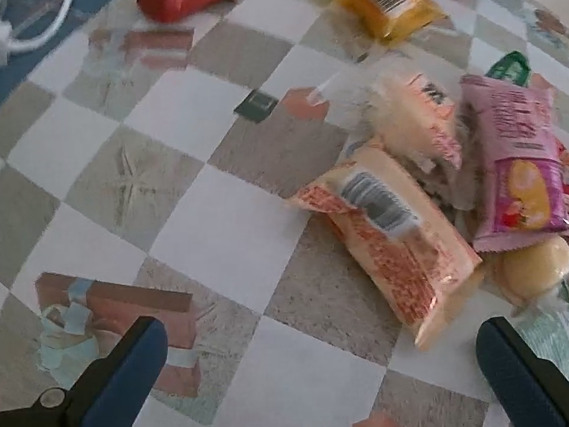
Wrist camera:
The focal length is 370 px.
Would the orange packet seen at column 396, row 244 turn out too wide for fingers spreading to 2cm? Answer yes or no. yes
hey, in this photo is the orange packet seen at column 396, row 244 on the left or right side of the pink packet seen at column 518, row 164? left
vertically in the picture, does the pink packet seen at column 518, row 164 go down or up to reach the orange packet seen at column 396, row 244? down
